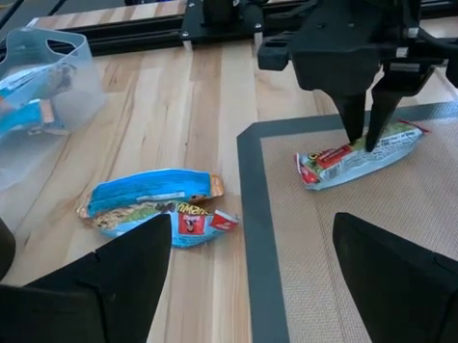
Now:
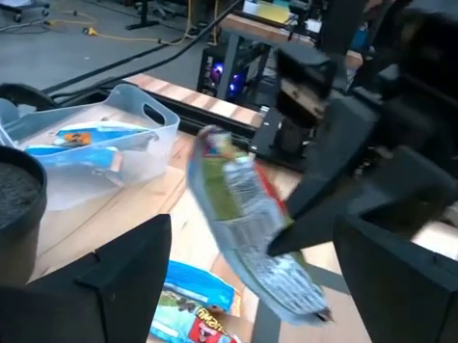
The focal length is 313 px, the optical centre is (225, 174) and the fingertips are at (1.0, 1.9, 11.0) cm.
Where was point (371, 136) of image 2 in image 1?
out of view
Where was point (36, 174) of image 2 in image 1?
out of view
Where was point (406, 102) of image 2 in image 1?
out of view
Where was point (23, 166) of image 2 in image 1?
out of view
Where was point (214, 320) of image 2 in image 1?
[196, 207]
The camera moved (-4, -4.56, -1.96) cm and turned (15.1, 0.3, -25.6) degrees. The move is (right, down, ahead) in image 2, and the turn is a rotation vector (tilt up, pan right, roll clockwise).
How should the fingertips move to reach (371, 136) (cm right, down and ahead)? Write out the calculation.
In image 1: out of view, so can't triangulate
Depth by eye ≈ 15.5 cm
Right of the camera = (x - centre x) · depth / focal length = (371 - 225) · 15.5 / 313 = 7.2 cm
Down from the camera = (y - centre y) · depth / focal length = (136 - 174) · 15.5 / 313 = -1.9 cm
Offset = (right, down, depth) - fingertips = (7.2, -1.9, 15.5) - (1.0, 1.9, 11.0) = (6.2, -3.8, 4.5) cm
Is that point where the fingertips would close? no
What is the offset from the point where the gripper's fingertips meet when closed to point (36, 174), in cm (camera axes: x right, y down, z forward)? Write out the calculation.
In image 1: out of view, so can't triangulate
Depth by eye ≈ 26.8 cm
Right of the camera ≈ -16.4 cm
Down from the camera ≈ 0.0 cm
Offset = (right, down, depth) - fingertips = (-16.4, 0.0, 26.8) - (1.0, 1.9, 11.0) = (-17.4, -1.9, 15.8) cm
Is that point where the fingertips would close? no
